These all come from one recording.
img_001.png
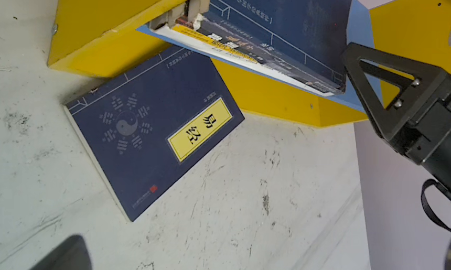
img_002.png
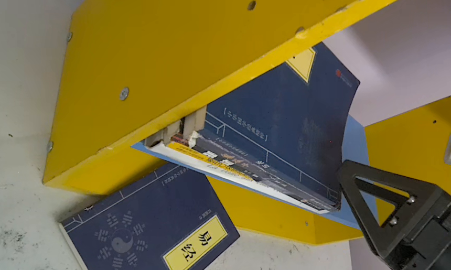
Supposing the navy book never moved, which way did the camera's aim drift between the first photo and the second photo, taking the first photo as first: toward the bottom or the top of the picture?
The top.
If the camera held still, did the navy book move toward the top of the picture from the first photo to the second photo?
No.
